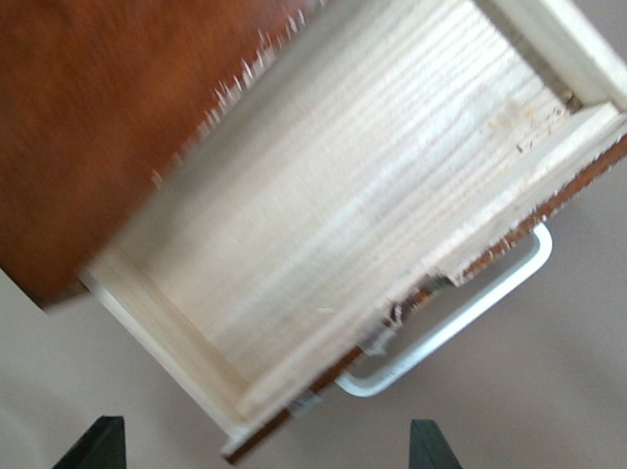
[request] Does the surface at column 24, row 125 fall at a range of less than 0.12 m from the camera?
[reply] No.
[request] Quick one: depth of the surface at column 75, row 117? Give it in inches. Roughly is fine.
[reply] 10 in.
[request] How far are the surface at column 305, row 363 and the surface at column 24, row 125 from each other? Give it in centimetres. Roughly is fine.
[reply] 22 cm.
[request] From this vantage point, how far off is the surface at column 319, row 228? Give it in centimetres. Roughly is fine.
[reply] 34 cm.
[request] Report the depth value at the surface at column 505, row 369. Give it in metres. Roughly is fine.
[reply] 0.45 m.
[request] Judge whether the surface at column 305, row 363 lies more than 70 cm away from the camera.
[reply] No.
